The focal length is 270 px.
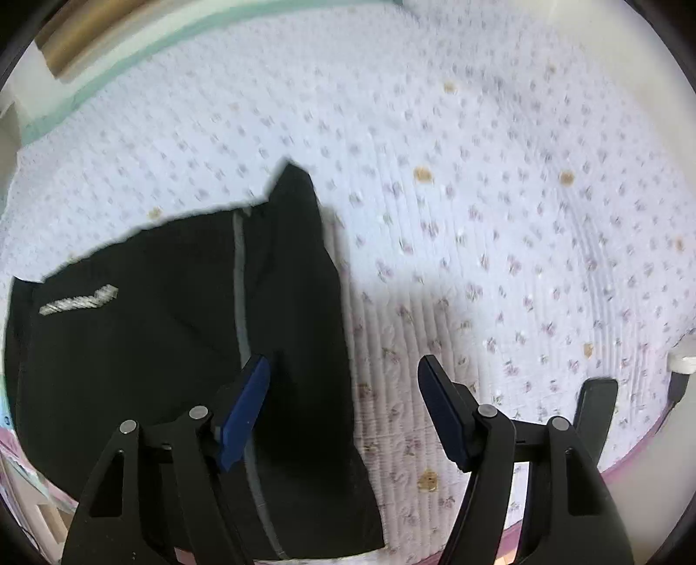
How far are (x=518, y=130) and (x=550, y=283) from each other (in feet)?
0.68

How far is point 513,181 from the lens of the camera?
22.5 centimetres

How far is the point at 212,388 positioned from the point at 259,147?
10.01 inches

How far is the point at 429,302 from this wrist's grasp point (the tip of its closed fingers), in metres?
0.09

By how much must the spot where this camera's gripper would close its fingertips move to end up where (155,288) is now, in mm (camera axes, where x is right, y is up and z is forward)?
(-123, 37, 10)

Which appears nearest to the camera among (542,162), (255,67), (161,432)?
(161,432)

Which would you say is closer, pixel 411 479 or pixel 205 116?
pixel 411 479

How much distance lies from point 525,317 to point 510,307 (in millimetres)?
17

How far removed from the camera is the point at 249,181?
0.812 ft

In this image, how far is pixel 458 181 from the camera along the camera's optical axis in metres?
0.23

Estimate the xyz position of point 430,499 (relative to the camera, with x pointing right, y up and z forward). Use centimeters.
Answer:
(6.0, -14.9, 13.9)

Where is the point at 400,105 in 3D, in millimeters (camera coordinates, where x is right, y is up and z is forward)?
(65, 221, 262)

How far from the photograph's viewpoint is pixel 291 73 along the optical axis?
29.8 cm

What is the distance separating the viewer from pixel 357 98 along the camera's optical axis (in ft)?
0.89

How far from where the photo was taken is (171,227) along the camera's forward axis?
0.15 m

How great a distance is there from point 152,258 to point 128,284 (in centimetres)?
2.6

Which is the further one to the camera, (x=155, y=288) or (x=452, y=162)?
(x=452, y=162)

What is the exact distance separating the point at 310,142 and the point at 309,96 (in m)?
0.09

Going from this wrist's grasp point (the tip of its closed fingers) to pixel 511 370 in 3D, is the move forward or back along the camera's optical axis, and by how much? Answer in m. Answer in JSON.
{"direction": "forward", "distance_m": 0.049}

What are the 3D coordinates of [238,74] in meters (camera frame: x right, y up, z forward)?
(-0.182, 0.360, 0.311)

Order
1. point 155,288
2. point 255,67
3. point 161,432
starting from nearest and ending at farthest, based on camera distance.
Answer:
point 161,432
point 155,288
point 255,67

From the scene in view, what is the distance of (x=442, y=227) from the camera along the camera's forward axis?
0.21 m

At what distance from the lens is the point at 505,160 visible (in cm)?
23.3

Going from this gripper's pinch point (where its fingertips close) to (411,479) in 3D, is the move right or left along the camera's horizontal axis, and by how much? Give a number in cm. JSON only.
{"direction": "right", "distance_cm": 4.3}

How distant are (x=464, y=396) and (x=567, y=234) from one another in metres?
0.24

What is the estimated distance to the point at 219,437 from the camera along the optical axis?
0.06m
